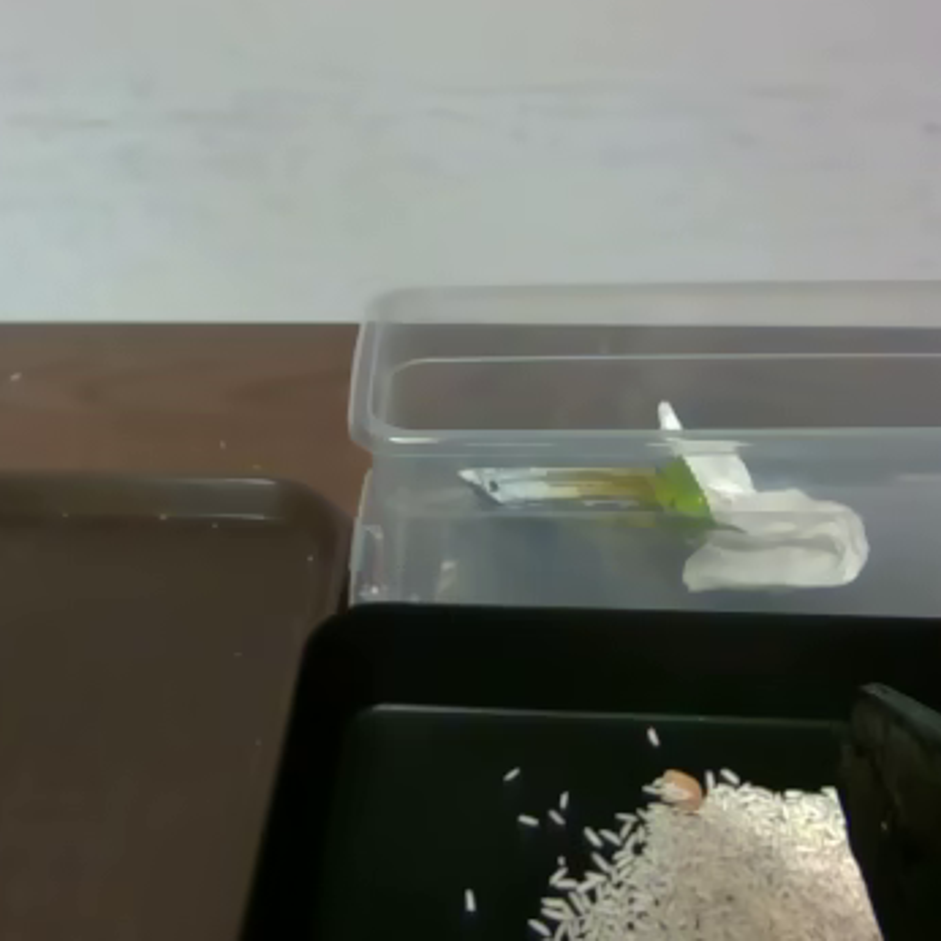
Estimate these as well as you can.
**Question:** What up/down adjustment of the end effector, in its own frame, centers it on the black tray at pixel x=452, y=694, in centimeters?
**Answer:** 14.1 centimeters down

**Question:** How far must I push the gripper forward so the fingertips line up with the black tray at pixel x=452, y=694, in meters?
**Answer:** About 0.179 meters

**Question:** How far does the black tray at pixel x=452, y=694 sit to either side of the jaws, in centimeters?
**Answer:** 2.3 centimeters right

